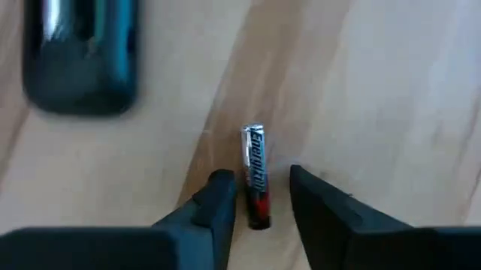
Relative to the gripper's fingertips, the battery is positioned 0.5 centimetres to the left, 1.0 centimetres up and 1.6 centimetres back.
